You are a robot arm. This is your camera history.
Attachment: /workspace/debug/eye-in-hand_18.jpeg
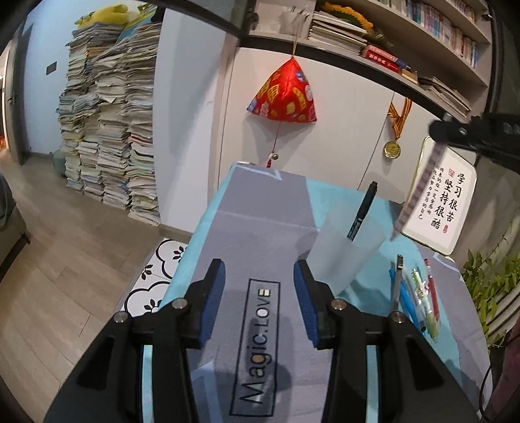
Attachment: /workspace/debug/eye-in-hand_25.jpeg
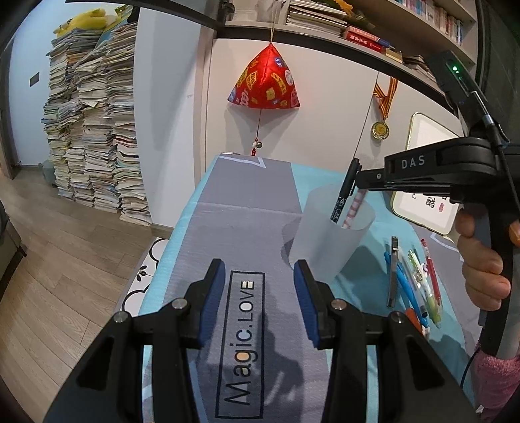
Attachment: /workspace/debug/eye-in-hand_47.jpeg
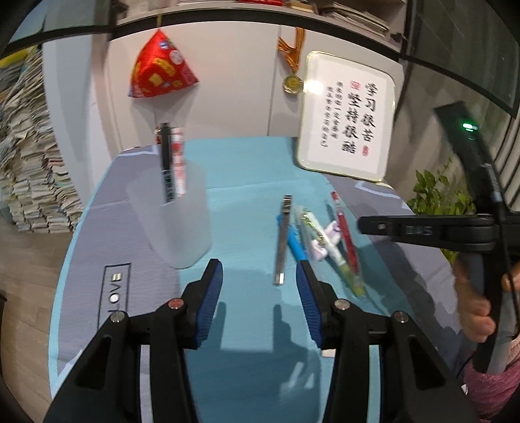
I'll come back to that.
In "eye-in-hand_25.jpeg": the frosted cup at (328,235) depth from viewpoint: 0.181m.
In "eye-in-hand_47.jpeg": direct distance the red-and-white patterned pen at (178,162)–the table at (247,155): 0.218m.
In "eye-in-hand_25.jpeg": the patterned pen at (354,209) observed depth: 0.203m.
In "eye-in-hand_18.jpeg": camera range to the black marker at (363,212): 0.186m.
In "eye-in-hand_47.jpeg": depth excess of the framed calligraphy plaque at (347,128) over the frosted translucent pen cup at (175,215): 0.181m.
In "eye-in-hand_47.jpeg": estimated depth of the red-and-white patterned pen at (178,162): 0.189m.
